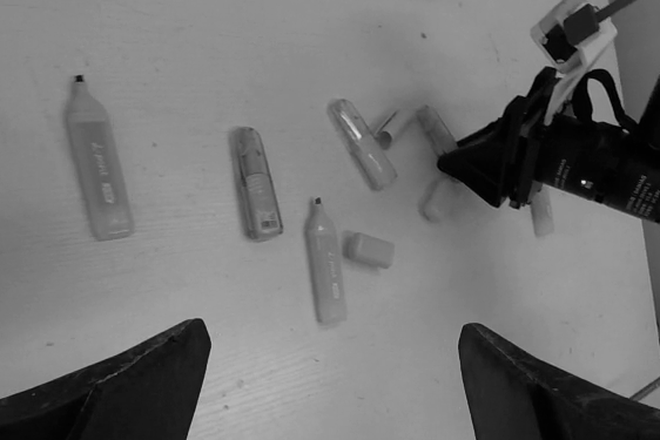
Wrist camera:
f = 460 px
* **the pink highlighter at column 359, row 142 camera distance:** 398 millimeters.
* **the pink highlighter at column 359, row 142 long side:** 87 millimeters.
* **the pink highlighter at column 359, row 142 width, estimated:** 26 millimeters.
